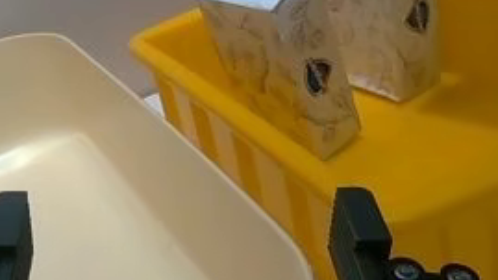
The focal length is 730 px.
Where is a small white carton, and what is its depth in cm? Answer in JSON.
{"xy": [263, 15], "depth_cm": 34.7}
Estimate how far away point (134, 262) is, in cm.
35.9
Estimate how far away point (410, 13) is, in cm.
40.3
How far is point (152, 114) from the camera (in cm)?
32.3
